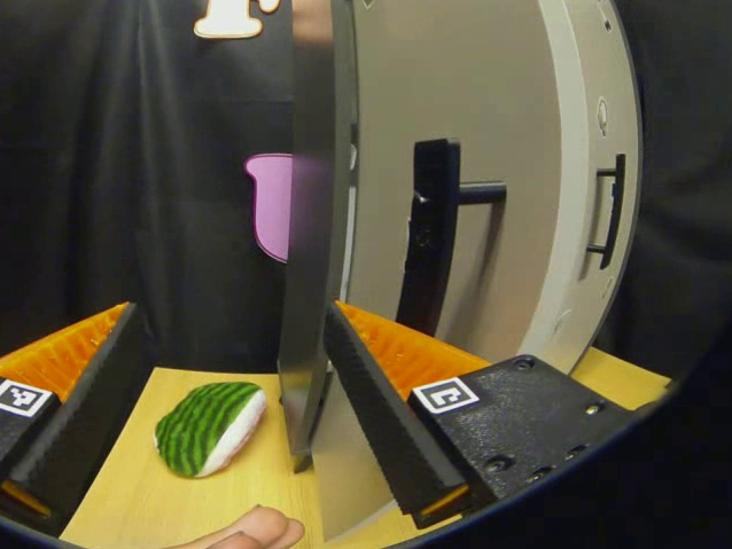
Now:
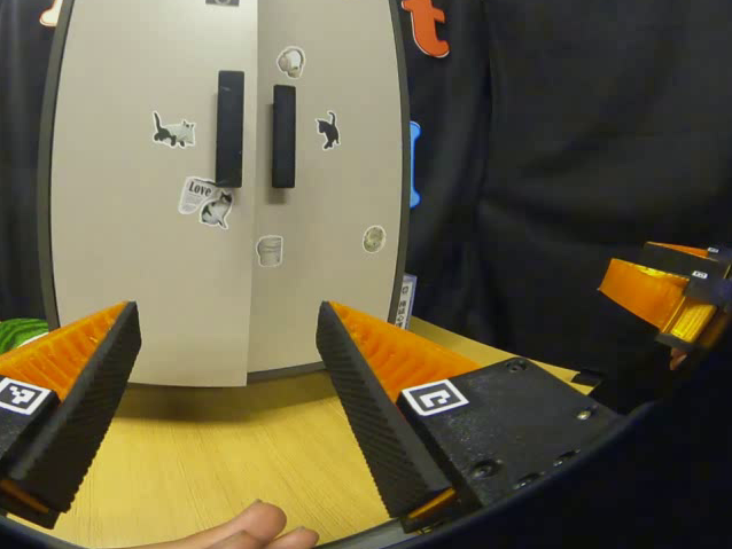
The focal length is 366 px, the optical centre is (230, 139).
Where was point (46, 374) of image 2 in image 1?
on the gripper
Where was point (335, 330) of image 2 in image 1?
on the gripper
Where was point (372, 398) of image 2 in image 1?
on the gripper
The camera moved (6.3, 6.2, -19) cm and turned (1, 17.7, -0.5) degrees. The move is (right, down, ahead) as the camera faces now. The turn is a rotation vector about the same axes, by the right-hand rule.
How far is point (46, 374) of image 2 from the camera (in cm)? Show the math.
In image 1: it moves with the camera, so can't triangulate
Depth by eye ~ 8.1 cm
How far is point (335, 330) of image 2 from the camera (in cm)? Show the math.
In image 1: it moves with the camera, so can't triangulate
Depth by eye ~ 12.5 cm
